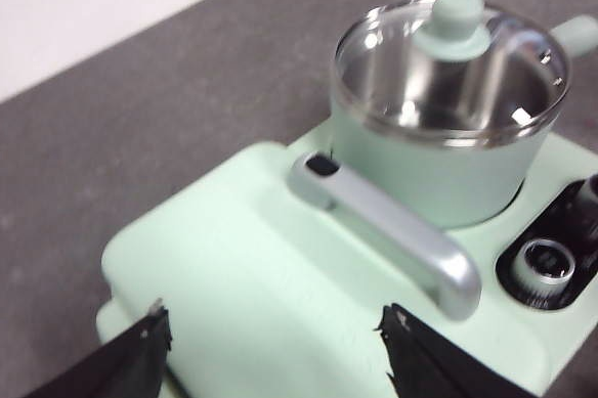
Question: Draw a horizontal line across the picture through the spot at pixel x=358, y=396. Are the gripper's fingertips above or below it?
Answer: Above.

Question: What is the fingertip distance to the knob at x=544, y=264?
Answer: ~24 centimetres.

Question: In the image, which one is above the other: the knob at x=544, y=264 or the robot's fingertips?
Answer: The knob at x=544, y=264.

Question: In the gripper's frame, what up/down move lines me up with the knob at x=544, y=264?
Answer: 6 centimetres down.

